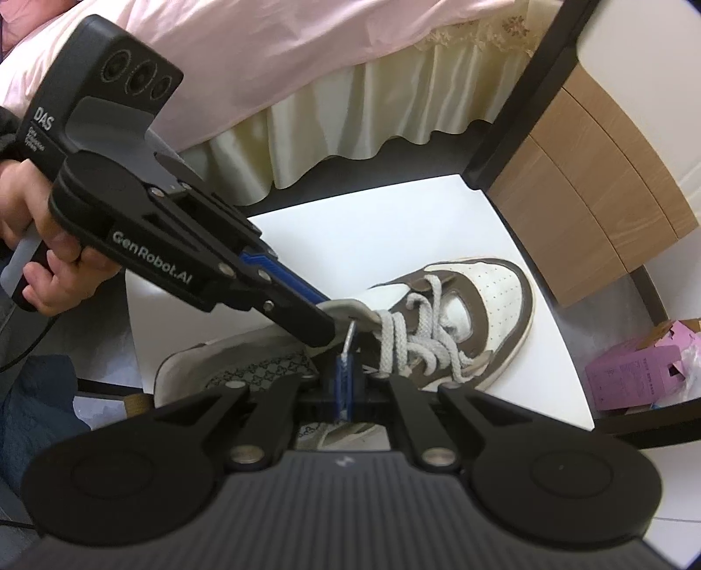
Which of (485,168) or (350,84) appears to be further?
(350,84)

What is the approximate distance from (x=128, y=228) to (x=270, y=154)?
1.563ft

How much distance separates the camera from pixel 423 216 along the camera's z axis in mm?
304

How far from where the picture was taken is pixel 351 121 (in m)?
0.546

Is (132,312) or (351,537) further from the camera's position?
(132,312)

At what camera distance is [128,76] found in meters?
0.111

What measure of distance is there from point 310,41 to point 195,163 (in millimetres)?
258

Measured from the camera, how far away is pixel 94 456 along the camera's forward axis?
0.045m

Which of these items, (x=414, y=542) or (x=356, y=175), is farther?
(x=356, y=175)

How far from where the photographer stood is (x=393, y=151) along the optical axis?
26.41 inches

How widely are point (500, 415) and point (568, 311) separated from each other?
2.822 feet

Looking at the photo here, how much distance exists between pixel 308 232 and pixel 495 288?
165mm

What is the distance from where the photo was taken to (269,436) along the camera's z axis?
0.206 feet

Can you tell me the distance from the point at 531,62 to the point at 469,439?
284 millimetres

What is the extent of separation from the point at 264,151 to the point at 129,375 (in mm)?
601

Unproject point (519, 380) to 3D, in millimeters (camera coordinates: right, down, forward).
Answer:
(154, 85, 246)

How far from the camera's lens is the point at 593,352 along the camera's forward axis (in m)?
0.683

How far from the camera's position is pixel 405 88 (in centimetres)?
53.2

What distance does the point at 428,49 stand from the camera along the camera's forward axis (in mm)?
451

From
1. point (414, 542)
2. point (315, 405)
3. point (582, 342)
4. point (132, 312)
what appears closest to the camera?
point (414, 542)

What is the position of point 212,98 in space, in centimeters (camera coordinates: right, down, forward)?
(-18.2, -25.6, 37.6)

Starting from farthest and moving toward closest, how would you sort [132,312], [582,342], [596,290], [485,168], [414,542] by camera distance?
[582,342]
[596,290]
[485,168]
[132,312]
[414,542]

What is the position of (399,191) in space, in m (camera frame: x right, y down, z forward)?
(0.056, -0.090, 0.312)
